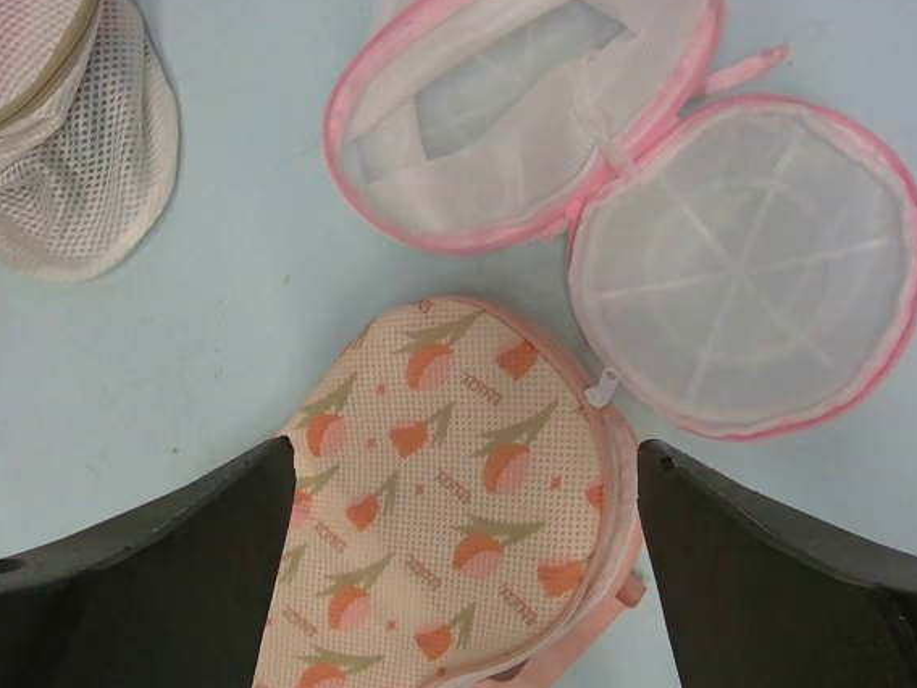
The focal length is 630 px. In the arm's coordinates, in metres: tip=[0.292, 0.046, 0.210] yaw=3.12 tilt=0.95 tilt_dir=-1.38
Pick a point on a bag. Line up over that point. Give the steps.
Bag: at (465, 540)
Where the gripper would land: (556, 428)
Error right in the picture ≈ -0.047 m
Error up in the picture ≈ -0.056 m
Picture right, in the arm's axes = (cos(yaw), sin(yaw)) = (cos(3.12), sin(3.12)) = (-1.000, 0.022)
Picture up, in the arm's axes = (-sin(yaw), cos(yaw)) = (-0.022, -1.000)
Move = error right × picture right + error up × picture up = -0.047 × (-1.000, 0.022) + (-0.056) × (-0.022, -1.000) = (0.048, 0.055) m
New position = tip + move = (0.292, 0.046) + (0.048, 0.055) = (0.340, 0.101) m
Length of the move = √(0.048² + 0.055²) = 0.073 m
Already lined up (within 0.02 m)? 0.073 ≥ 0.02, so no
